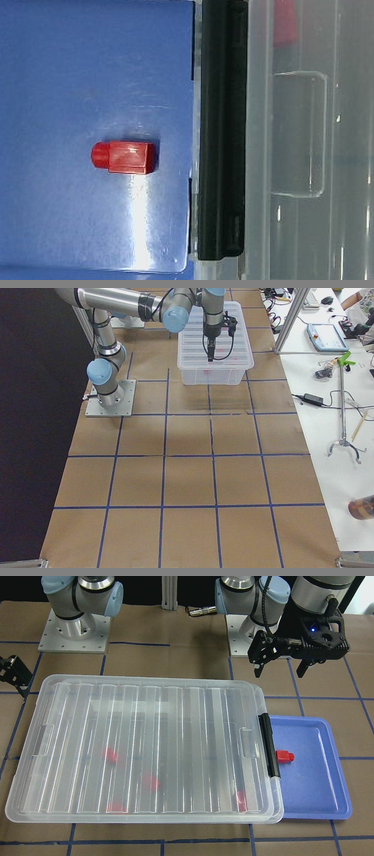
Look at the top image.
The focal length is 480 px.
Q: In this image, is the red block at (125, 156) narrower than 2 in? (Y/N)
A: Y
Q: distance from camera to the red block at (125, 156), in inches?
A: That's 18.3 in.
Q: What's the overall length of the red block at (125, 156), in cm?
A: Roughly 6.3 cm.
